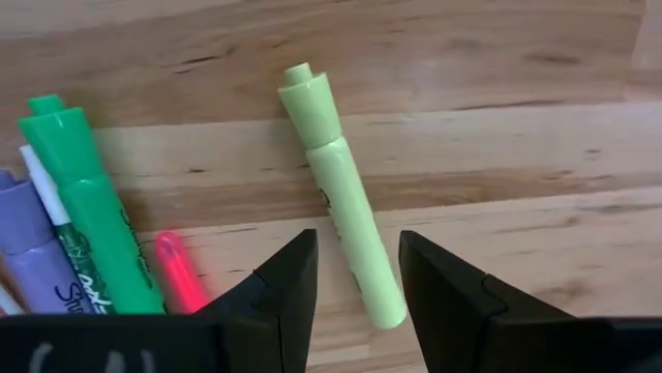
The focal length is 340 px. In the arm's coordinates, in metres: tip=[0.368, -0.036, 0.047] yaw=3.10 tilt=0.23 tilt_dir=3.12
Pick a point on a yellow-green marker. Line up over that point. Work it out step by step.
Yellow-green marker: at (347, 224)
Going straight down, the gripper lands at: (343, 215)
Gap right in the picture ≈ 0.001 m
Gap up in the picture ≈ -0.004 m
Picture right, in the arm's axes = (cos(yaw), sin(yaw)) = (cos(3.10), sin(3.10)) = (-0.999, 0.042)
Picture up, in the arm's axes = (-sin(yaw), cos(yaw)) = (-0.042, -0.999)
Move = gap right × picture right + gap up × picture up = 0.001 × (-0.999, 0.042) + (-0.004) × (-0.042, -0.999) = (-0.001, 0.004) m
New position = tip + move = (0.368, -0.036) + (-0.001, 0.004) = (0.367, -0.032) m
Length of the move = √((-0.001)² + 0.004²) = 0.004 m
Lined up before moving (within 0.02 m)? 0.004 < 0.02, so yes
